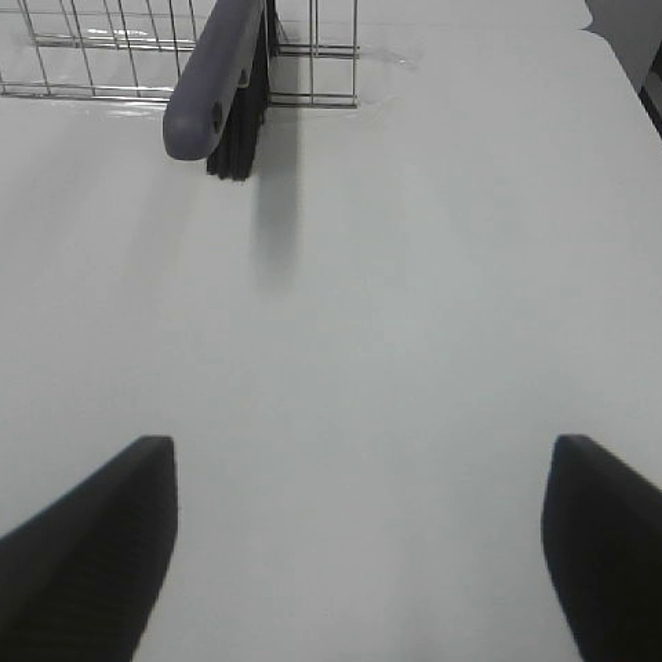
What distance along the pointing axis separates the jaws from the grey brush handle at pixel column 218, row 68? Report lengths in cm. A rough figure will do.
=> about 32 cm
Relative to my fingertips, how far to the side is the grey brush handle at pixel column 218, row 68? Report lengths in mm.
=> 75 mm left
